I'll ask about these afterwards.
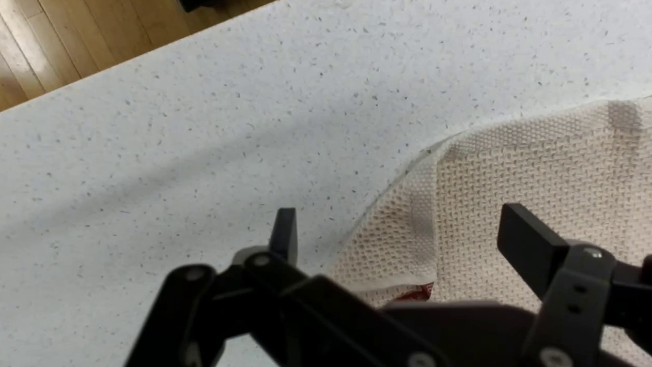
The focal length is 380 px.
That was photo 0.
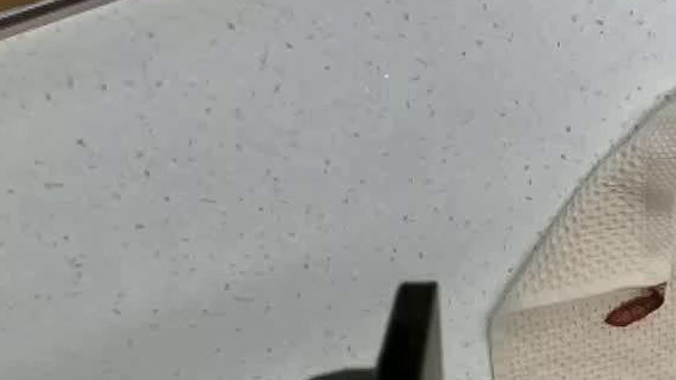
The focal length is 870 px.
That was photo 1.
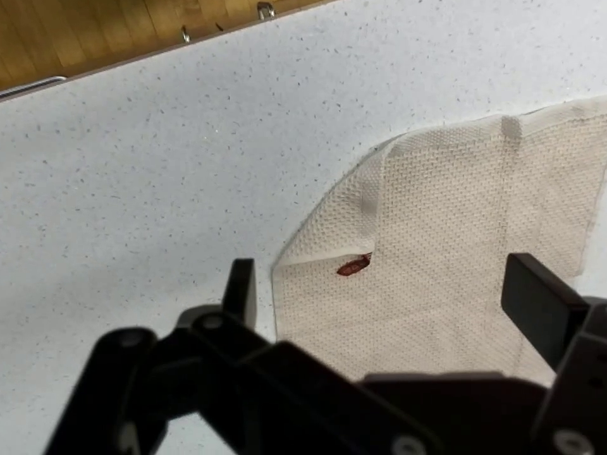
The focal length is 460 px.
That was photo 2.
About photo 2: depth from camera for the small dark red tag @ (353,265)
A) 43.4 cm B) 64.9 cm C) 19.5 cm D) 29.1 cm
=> A
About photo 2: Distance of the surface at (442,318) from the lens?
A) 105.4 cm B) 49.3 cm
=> B
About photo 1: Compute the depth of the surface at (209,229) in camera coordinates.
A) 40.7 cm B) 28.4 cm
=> A
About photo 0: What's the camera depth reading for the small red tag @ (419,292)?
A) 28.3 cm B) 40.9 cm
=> A
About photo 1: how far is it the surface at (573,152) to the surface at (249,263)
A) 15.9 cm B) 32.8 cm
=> A
